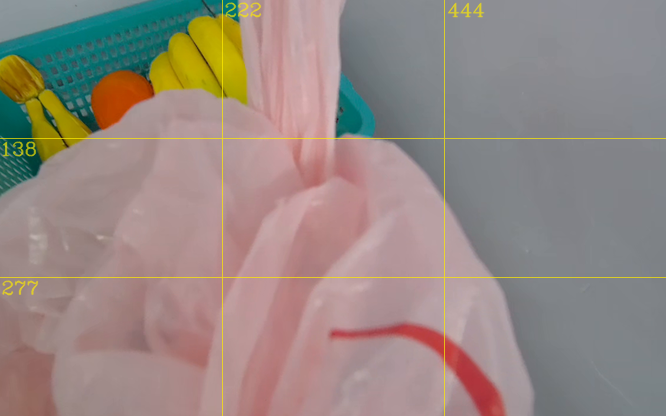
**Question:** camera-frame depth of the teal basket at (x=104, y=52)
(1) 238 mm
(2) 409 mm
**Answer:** (2) 409 mm

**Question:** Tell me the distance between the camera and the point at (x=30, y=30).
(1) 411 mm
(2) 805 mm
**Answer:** (1) 411 mm

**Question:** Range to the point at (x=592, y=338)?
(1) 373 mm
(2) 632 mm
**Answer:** (1) 373 mm

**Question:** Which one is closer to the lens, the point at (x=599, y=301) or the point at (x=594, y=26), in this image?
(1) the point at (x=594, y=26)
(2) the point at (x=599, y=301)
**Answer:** (1) the point at (x=594, y=26)

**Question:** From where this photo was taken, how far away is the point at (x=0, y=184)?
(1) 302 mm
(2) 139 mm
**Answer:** (1) 302 mm

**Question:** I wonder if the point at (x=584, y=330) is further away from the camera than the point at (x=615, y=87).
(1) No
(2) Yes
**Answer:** (2) Yes

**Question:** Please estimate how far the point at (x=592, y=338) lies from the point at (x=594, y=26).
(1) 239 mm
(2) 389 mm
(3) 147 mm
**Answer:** (1) 239 mm

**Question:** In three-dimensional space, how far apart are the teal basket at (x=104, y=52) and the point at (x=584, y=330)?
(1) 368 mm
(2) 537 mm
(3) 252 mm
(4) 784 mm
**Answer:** (2) 537 mm

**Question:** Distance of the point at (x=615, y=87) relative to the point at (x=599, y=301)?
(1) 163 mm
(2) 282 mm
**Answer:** (1) 163 mm

